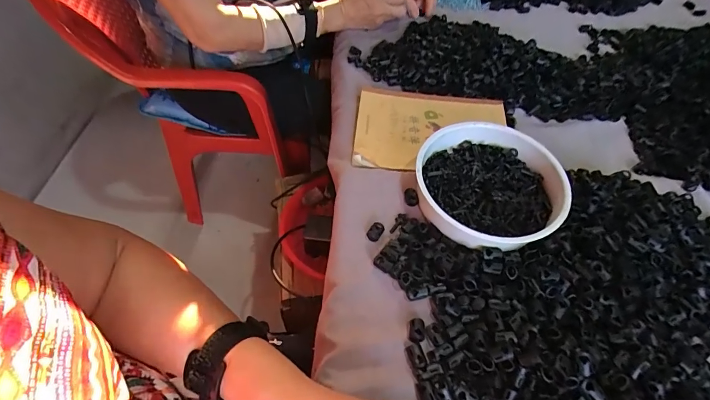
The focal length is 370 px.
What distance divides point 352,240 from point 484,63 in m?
0.355

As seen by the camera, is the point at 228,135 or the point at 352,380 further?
the point at 228,135

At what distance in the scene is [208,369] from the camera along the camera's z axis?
10.88 inches

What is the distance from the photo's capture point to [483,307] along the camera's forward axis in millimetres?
354

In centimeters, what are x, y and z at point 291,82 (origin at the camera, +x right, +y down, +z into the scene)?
(-13.0, -24.2, 76.6)

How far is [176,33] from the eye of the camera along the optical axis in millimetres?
617

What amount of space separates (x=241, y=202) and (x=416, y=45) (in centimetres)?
81.8

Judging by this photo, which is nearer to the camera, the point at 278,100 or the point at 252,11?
the point at 252,11

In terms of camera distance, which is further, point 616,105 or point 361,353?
point 616,105

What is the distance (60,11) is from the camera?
1.802ft

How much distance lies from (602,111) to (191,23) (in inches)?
24.26

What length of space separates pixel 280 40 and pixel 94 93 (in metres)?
0.701

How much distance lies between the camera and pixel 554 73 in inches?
21.69

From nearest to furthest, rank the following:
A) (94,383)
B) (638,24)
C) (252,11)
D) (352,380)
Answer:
1. (94,383)
2. (352,380)
3. (252,11)
4. (638,24)

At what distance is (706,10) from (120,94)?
1.372 m

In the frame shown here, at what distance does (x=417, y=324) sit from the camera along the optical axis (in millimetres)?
347

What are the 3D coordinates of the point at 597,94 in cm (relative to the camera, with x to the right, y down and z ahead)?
(35.0, -15.3, 54.0)

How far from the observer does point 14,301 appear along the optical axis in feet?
0.612

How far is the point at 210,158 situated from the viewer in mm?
1112

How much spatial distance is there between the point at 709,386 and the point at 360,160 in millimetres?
400

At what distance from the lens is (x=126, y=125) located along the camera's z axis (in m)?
1.073

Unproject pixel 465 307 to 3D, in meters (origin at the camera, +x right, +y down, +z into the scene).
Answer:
(0.106, 0.103, 0.357)

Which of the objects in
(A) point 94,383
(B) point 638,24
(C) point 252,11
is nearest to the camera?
(A) point 94,383
